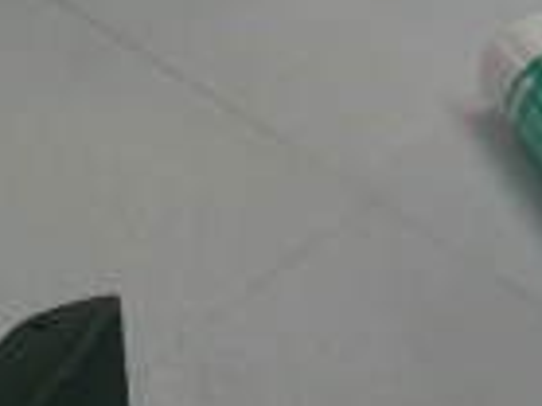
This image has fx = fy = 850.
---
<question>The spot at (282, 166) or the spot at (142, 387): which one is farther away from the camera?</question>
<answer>spot at (282, 166)</answer>
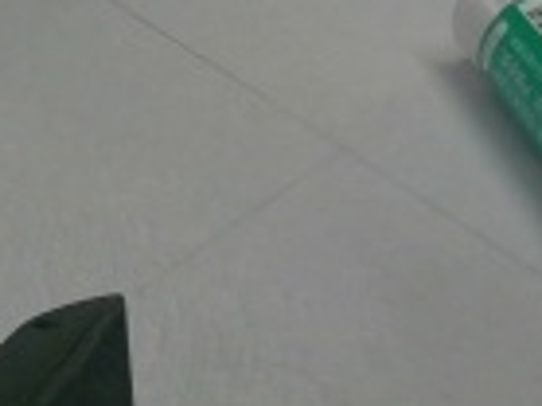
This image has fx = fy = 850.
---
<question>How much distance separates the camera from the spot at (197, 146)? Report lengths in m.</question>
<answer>0.192</answer>
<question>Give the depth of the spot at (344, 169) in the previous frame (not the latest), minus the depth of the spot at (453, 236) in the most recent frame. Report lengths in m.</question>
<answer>0.030</answer>
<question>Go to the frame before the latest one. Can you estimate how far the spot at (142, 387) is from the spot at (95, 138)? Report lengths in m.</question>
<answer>0.076</answer>
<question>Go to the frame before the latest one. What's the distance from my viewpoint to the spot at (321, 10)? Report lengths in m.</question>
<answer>0.254</answer>
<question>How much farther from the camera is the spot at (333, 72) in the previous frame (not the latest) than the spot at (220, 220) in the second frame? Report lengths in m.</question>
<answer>0.055</answer>
